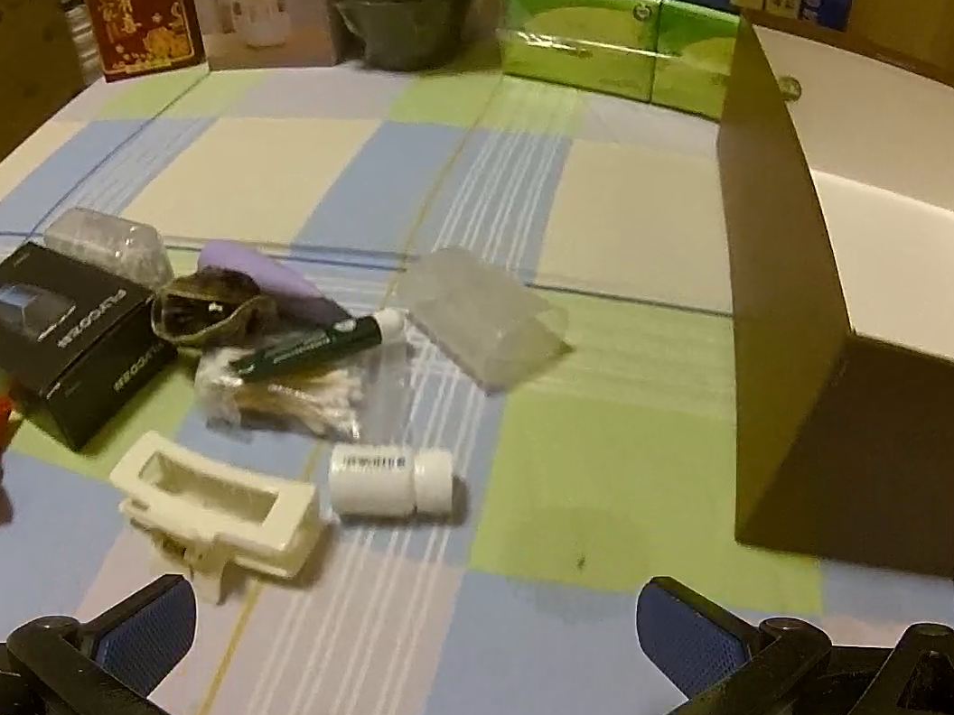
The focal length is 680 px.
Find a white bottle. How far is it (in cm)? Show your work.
Pixel: (370, 481)
Edges: (328, 480), (453, 483)
Apparent size = sqrt((453 - 328)^2 + (483 - 480)^2) = 125 px
Physical size: about 4.8 cm
Distance = focal length * physical size / apparent size = 680 * 4.8 / 125 = 26.1 cm
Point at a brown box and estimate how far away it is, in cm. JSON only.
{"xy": [938, 306], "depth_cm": 33.6}
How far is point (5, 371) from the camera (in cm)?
28.5
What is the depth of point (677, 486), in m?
0.277
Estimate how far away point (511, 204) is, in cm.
41.3
